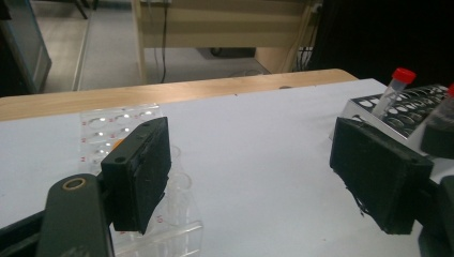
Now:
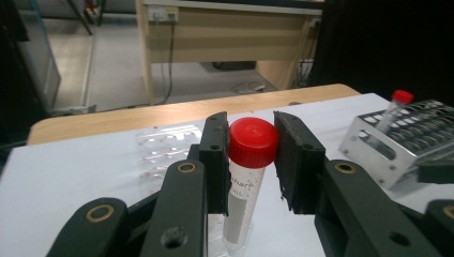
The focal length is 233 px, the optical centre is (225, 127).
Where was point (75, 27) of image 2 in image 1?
[70, 10]
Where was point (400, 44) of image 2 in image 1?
[406, 30]
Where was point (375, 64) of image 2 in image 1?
[377, 52]
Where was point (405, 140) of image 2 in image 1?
[404, 127]
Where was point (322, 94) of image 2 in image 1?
[317, 79]
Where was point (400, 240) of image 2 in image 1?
on the gripper
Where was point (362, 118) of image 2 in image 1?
[356, 102]
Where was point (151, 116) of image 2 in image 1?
[123, 97]
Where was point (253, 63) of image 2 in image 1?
[252, 51]
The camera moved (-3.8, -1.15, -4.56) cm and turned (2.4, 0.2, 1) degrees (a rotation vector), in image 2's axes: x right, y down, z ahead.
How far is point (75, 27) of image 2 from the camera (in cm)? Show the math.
Match in image 1: (70, 10)
Lens distortion: small
With the camera's turn undone = (70, 10) rotated by (-2.4, -0.2, -1) degrees = (70, 24)
Disparity in x = 70 - 75 = -5 px, too small to triangulate
Depth by eye ~ 304.3 cm
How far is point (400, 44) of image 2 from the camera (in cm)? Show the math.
Match in image 1: (406, 30)
Lens distortion: small
With the camera's turn undone = (406, 30) rotated by (-2.4, -0.2, -1) degrees = (400, 38)
Disparity in y = 38 - 44 = -6 px, too small to triangulate
Depth by eye ~ 109.5 cm
